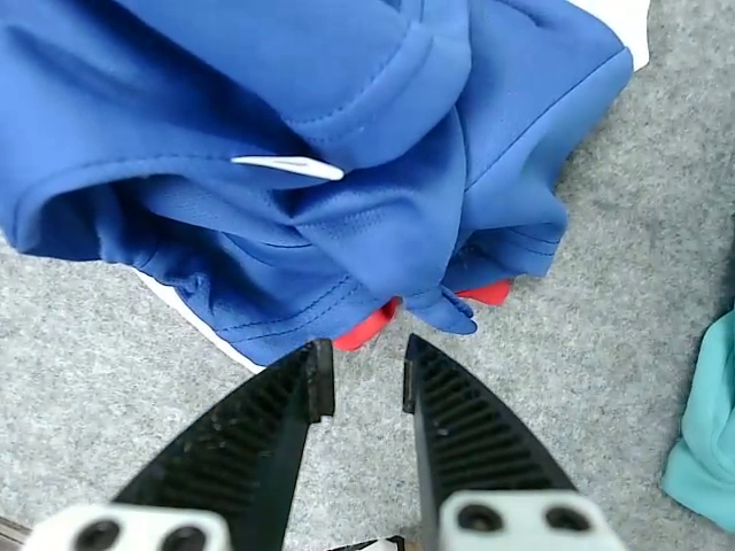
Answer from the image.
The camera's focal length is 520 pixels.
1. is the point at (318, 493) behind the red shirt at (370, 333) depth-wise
yep
